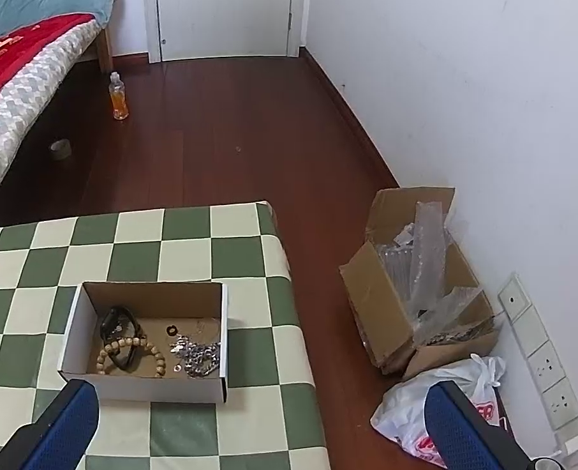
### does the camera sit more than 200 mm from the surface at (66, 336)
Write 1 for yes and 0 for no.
1

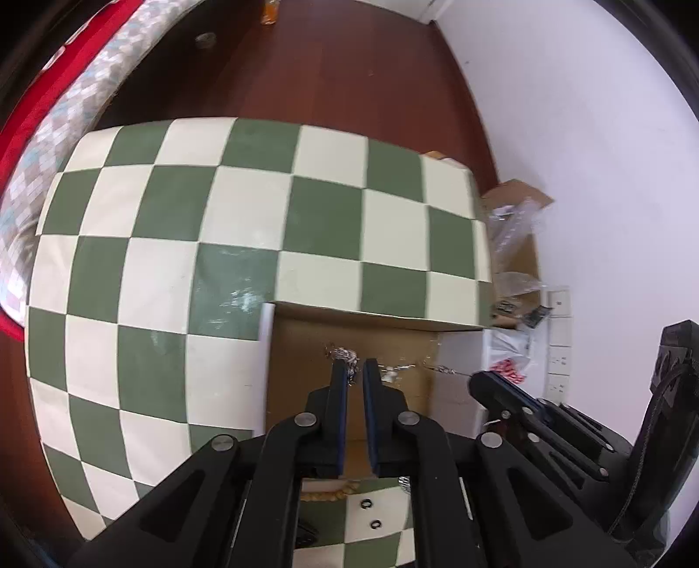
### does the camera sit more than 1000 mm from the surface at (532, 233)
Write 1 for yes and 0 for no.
0

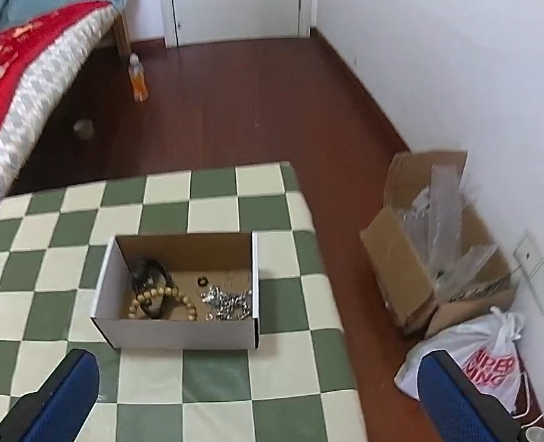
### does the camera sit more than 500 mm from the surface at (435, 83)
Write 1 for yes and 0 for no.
1

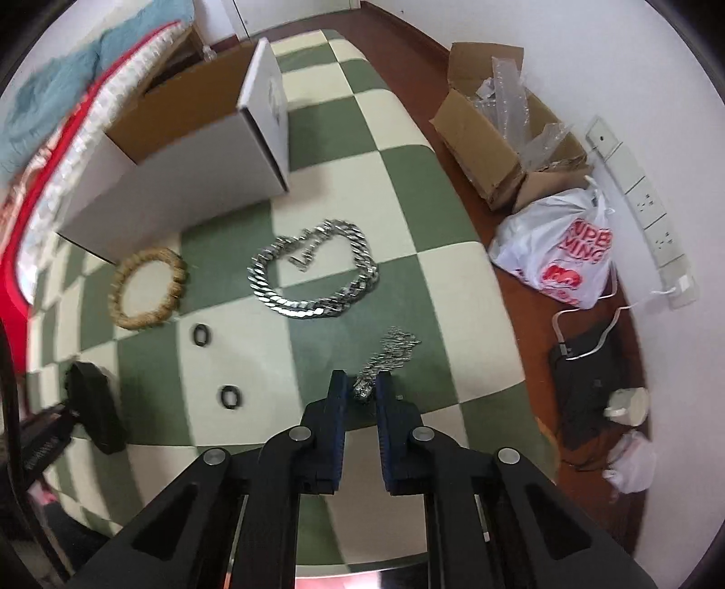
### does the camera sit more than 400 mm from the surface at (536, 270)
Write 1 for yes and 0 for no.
1

